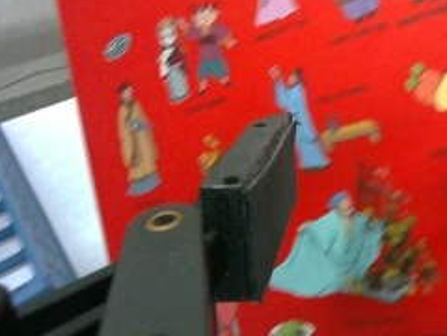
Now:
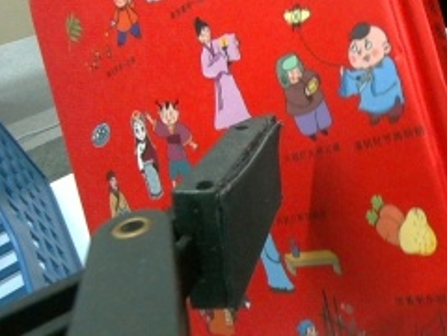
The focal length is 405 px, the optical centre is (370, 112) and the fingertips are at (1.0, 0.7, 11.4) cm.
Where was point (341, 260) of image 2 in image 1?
[379, 126]
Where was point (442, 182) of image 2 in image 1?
out of view
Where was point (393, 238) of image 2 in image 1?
[428, 99]
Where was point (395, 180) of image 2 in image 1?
[434, 49]
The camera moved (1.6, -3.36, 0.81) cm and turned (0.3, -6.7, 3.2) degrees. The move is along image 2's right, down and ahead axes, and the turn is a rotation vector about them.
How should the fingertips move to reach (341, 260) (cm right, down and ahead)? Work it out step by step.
Same point in image 1: (379, 126)
Lens distortion: small
Corrected for the turn = (379, 126) rotated by (-0.3, 6.7, -3.2) degrees = (428, 126)
Disparity in y = 126 - 260 = -134 px
Pixels from centre = 126 - 112 = 14 px
Depth = (focal length * move down - pixels from centre * move ahead) / disparity = (405 * (-3.36) - 14 * 0.81) / (-134) = (-1360.8 - 11.34) / (-134) = -1372.14 / (-134) = 10.2 cm
Right of the camera = (x - centre x) * depth / focal length = (341 - 370) * 10.2 / 405 = -0.7 cm
Down from the camera = (y - centre y) * depth / focal length = (260 - 112) * 10.2 / 405 = 3.7 cm
Offset = (right, down, depth) - fingertips = (-0.7, 3.7, 10.2) - (1.0, 0.7, 11.4) = (-1.7, 3.0, -1.2) cm
Is that point where the fingertips would close? no
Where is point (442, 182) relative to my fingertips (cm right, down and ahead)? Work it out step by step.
Same point in image 1: out of view, so can't triangulate
Depth by eye ~ 8.2 cm
Right of the camera = (x - centre x) * depth / focal length = (442 - 370) * 8.2 / 405 = 1.5 cm
Down from the camera = (y - centre y) * depth / focal length = (182 - 112) * 8.2 / 405 = 1.4 cm
Offset = (right, down, depth) - fingertips = (1.5, 1.4, 8.2) - (1.0, 0.7, 11.4) = (0.5, 0.7, -3.2) cm
Is that point where the fingertips would close? maybe
